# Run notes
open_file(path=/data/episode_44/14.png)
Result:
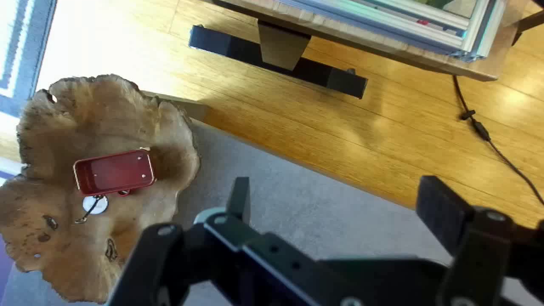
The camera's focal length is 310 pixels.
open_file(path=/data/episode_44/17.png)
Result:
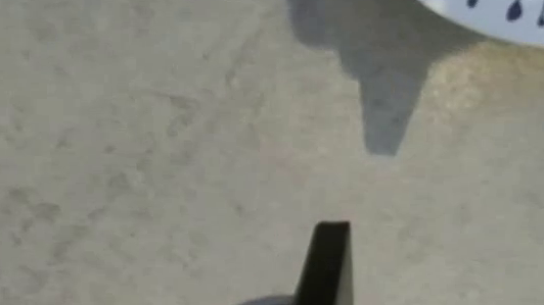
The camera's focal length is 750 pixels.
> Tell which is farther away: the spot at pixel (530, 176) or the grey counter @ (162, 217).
The grey counter @ (162, 217).
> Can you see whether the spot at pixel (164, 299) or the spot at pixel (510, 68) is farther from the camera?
The spot at pixel (164, 299).
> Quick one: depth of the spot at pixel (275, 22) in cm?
17.2 centimetres.
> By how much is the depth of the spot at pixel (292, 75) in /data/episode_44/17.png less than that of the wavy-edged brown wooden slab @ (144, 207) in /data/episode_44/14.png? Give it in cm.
22.9 centimetres.
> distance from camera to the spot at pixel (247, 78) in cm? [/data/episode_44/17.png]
18.1 centimetres.
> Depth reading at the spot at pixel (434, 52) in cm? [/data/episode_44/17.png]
16.4 centimetres.
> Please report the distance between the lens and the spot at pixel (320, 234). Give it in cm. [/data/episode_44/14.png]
47.5 centimetres.
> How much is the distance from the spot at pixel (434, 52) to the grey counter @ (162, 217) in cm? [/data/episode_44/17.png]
8.8 centimetres.
